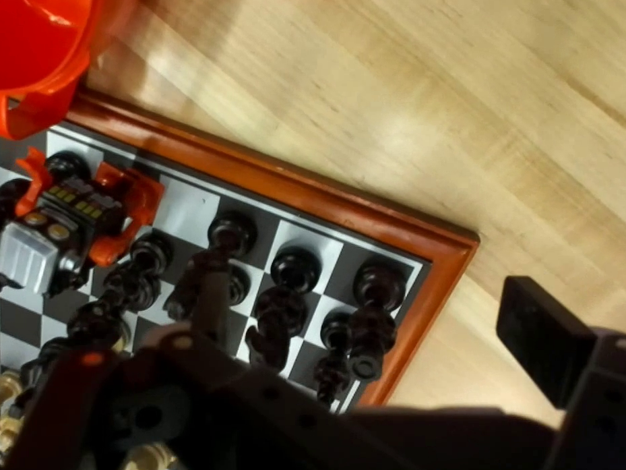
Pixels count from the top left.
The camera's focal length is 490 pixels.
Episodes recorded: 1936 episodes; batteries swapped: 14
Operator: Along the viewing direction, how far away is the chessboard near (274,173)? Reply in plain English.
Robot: Seen from the camera, the chessboard near (274,173) lies at a depth of 28.6 cm.
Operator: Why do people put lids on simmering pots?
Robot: A lid keeps heat and steam in, so food cooks faster and less water boils away.
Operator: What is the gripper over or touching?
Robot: It's over the chess pieces; contact is unclear
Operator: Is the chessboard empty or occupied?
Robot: Occupied
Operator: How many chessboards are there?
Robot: One
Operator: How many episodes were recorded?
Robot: 1936 episodes were recorded.
